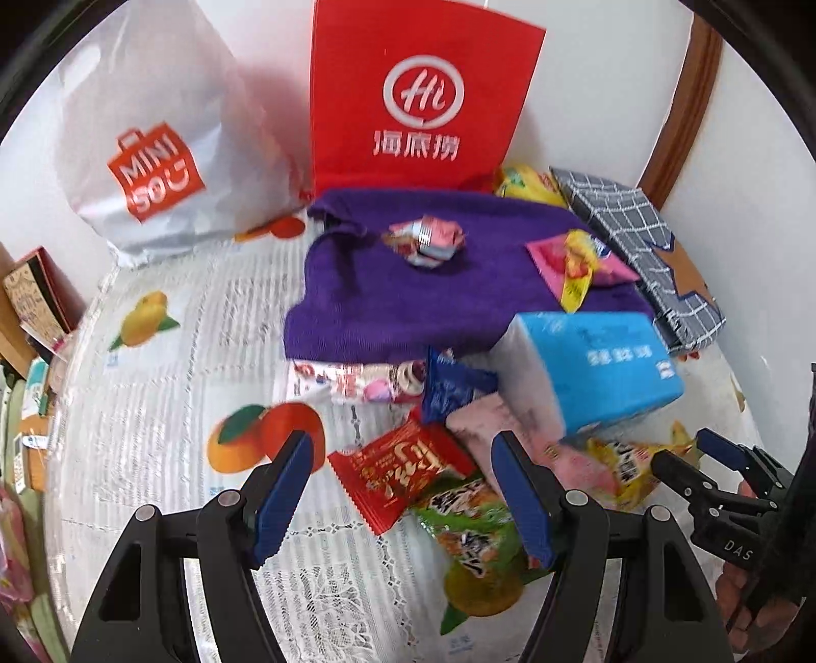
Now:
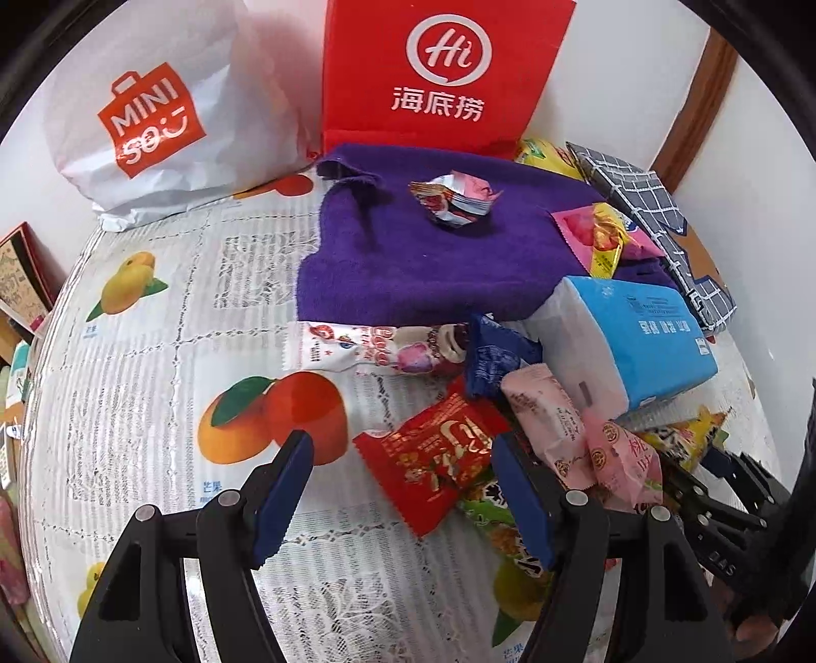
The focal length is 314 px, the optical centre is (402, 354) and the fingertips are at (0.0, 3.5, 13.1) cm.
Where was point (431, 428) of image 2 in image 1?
[388, 449]
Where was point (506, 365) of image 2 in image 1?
[458, 397]
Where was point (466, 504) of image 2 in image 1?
[417, 511]
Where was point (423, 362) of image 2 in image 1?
[385, 394]
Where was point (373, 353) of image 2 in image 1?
[343, 388]
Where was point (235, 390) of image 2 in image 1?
[237, 415]
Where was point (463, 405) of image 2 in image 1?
[417, 430]
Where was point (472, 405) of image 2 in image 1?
[425, 430]
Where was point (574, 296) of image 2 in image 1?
[523, 334]
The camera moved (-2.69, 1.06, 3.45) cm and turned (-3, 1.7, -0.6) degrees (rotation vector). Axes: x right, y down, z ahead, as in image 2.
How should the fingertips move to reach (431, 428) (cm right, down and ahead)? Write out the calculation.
Match in image 1: (388, 449)
Lens distortion: small
Corrected for the turn = (388, 449) rotated by (3, -1.7, 0.6) degrees = (378, 431)
Parallax in x = 378 - 431 = -53 px
Pixels from centre = 378 - 402 = -24 px
Depth = (focal length * move right - pixels from centre * move ahead) / parallax = (314 * (-2.69) - (-24) * 3.45) / (-53) = (-844.66 - (-82.8)) / (-53) = -761.86 / (-53) = 14.4 cm
Right of the camera = (x - centre x) * depth / focal length = (431 - 402) * 14.4 / 314 = 1.3 cm
Down from the camera = (y - centre y) * depth / focal length = (428 - 354) * 14.4 / 314 = 3.4 cm
Offset = (right, down, depth) - fingertips = (1.3, 3.4, 14.4) - (0.0, 3.5, 13.1) = (1.3, -0.1, 1.3) cm
Between the fingers? maybe
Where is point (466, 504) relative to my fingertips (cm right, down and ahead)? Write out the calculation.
Match in image 1: (417, 511)
Lens distortion: too large to triangulate
Estimated depth: about 13.0 cm
Right of the camera: about 2.9 cm
Down from the camera: about 6.8 cm
Offset = (right, down, depth) - fingertips = (2.9, 6.8, 13.0) - (0.0, 3.5, 13.1) = (2.9, 3.3, -0.1) cm
Between the fingers? no
